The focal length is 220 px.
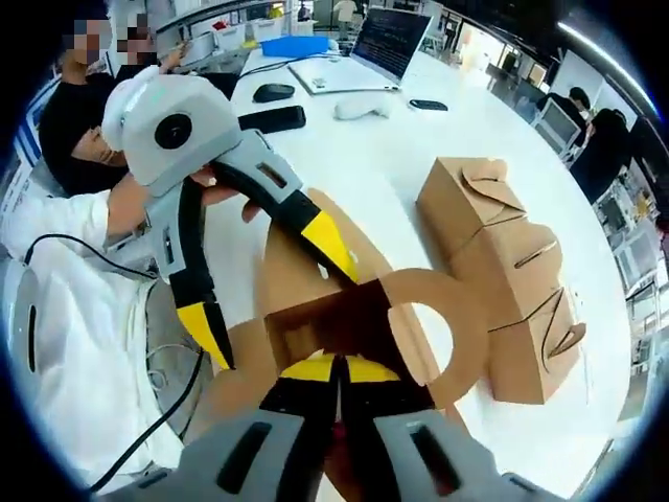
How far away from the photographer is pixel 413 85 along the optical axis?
505mm

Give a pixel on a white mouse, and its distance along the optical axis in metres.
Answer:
(361,108), 0.363 metres

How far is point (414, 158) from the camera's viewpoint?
32.6 cm

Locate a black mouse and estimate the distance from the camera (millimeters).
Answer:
[275,93], 389 millimeters

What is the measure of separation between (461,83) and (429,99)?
0.464 m

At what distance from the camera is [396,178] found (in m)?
0.301

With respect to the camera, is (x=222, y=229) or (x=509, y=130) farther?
(x=509, y=130)

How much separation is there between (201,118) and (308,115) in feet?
1.138

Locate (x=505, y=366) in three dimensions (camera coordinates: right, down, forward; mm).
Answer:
(174, 120, 158)

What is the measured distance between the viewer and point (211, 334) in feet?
0.353

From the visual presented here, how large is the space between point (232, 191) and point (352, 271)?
0.413ft

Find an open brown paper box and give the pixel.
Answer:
[351, 319]

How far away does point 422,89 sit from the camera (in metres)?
0.497

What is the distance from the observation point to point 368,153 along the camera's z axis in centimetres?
32.2

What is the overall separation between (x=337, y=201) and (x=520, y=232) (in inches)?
8.50

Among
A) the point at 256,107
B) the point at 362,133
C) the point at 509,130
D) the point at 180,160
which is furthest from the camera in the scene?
the point at 509,130

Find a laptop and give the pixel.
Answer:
[382, 26]

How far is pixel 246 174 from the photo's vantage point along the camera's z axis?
0.426ft

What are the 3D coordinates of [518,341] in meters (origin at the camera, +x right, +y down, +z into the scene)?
(0.168, 0.083, 0.142)

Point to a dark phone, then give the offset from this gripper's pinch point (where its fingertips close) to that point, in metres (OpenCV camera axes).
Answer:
[275, 117], offset (-0.133, -0.311, 0.219)

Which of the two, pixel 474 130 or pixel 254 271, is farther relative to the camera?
pixel 474 130

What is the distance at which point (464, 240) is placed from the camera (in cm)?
20.6
